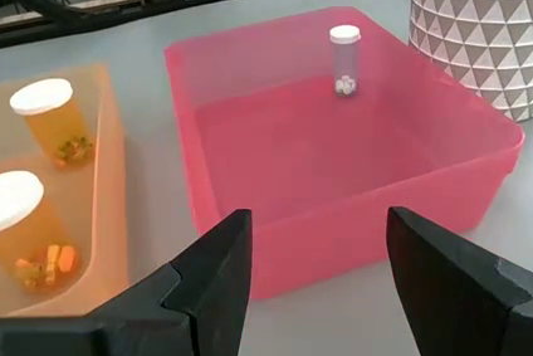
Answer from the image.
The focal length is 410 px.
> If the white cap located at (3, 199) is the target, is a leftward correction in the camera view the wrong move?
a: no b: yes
a: no
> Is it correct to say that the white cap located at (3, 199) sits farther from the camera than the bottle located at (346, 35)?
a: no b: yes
a: no
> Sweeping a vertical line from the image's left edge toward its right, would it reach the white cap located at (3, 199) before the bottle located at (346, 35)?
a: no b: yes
b: yes
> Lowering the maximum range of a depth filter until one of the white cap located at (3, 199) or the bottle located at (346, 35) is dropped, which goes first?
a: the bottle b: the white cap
a: the bottle
